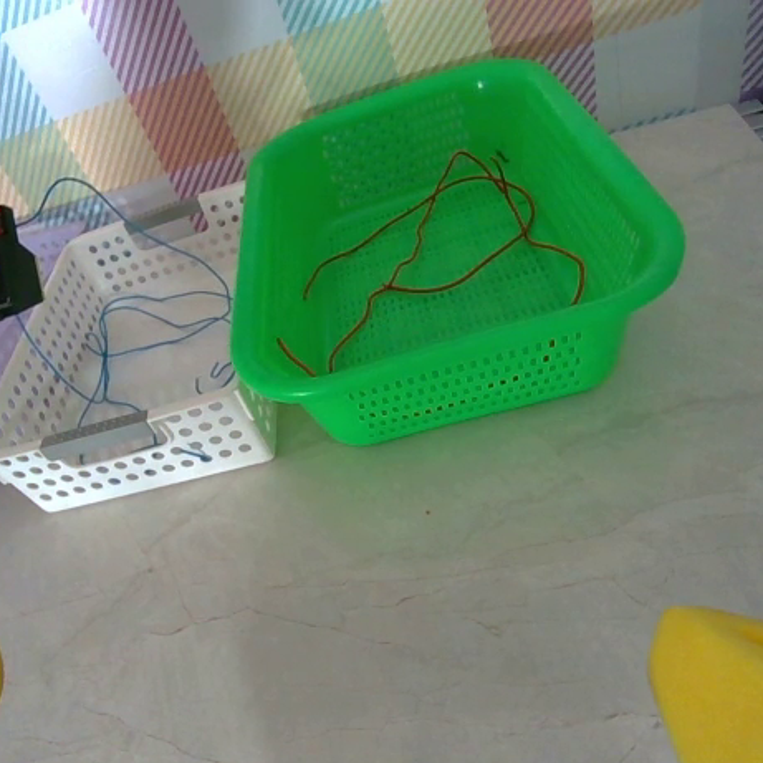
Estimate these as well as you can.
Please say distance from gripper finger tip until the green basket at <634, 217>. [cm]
The green basket at <634, 217> is 36 centimeters away.
